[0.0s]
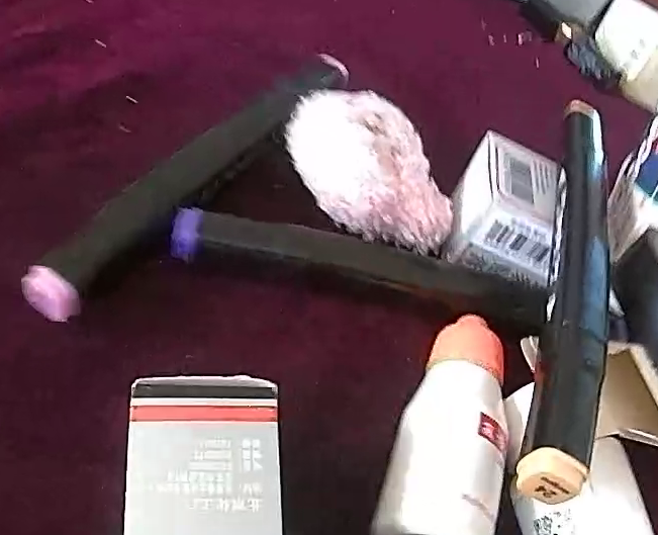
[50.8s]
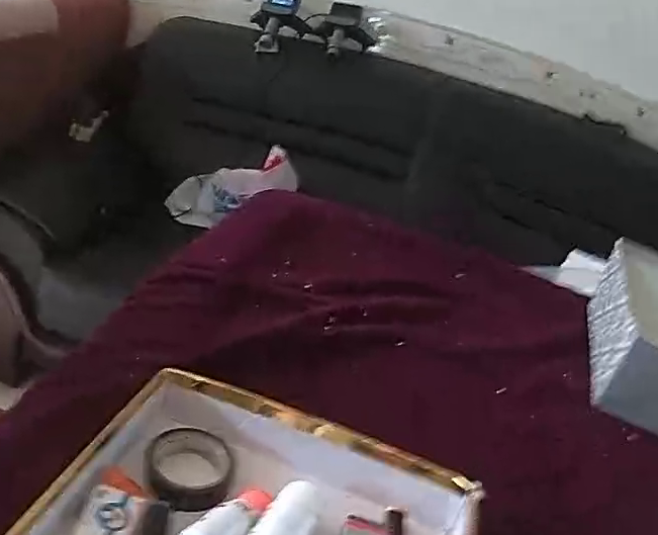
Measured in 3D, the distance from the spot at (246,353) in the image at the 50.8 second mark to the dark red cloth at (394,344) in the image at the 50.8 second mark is 151 mm.
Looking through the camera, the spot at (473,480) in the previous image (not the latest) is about 137 mm away.
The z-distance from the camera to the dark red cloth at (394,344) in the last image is 573 mm.
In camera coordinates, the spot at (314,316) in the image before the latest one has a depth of 182 mm.
